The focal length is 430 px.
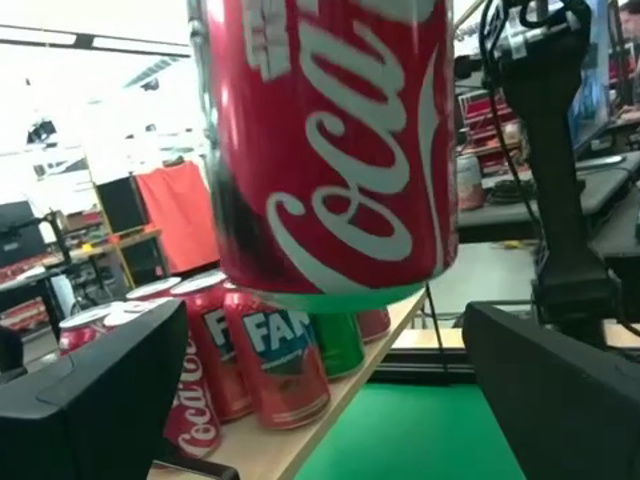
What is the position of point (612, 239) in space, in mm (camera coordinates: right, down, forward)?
(530, -1, 819)

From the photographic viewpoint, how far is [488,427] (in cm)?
51.3

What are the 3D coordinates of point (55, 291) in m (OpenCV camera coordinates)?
(-1.984, 0.385, 3.075)

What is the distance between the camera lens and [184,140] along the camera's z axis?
5.281m

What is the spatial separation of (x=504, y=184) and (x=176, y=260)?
4706mm

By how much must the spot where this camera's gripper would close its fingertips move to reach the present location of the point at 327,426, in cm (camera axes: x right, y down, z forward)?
(0.4, 12.9, 23.5)

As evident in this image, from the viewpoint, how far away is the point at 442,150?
0.329ft

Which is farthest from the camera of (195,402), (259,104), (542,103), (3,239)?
(3,239)

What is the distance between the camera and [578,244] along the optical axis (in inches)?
19.85

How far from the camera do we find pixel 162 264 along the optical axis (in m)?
4.446

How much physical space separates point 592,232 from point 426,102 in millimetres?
934

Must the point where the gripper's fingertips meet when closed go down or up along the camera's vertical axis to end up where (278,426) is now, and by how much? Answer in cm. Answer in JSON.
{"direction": "down", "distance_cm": 12.4}

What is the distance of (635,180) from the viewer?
3.564 ft

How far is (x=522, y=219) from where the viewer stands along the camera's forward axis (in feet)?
2.892

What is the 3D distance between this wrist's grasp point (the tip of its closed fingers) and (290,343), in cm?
22.4

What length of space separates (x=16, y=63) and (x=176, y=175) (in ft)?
6.515

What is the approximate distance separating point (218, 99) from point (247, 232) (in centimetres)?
3.1

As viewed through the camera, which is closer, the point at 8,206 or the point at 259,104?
the point at 259,104

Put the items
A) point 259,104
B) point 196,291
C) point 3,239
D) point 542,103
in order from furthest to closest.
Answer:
point 3,239
point 542,103
point 196,291
point 259,104

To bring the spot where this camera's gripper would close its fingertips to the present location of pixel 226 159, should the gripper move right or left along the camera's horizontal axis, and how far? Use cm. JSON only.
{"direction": "left", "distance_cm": 2.4}

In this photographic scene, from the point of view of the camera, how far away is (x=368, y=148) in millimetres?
92

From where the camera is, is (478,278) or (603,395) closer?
(603,395)

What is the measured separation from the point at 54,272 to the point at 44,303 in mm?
320

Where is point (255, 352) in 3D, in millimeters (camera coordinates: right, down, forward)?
(-49, 85, 322)

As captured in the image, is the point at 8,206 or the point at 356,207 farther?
the point at 8,206

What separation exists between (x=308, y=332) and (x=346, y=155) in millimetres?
265

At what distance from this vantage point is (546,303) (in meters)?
0.527
